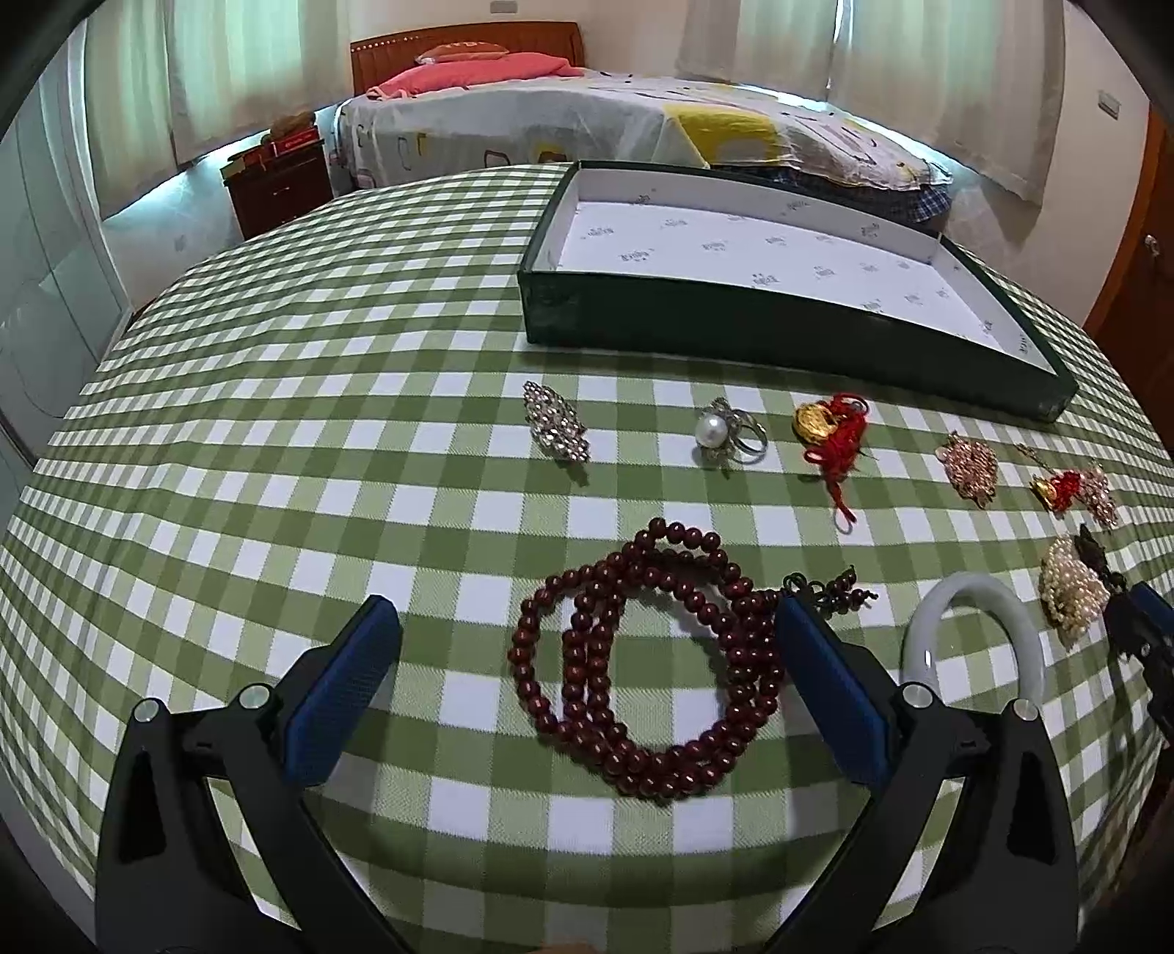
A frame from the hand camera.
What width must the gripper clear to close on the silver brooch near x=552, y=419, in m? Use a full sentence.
The true width of the silver brooch near x=552, y=419 is 0.017 m.
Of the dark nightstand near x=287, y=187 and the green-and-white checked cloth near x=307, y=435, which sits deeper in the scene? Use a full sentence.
Given the dark nightstand near x=287, y=187 and the green-and-white checked cloth near x=307, y=435, the farther one from the lens is the dark nightstand.
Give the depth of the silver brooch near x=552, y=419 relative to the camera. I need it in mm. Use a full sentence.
The silver brooch near x=552, y=419 is at a depth of 151 mm.
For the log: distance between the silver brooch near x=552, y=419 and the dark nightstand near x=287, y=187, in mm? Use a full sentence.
The estimated distance from the dark nightstand near x=287, y=187 to the silver brooch near x=552, y=419 is 2092 mm.
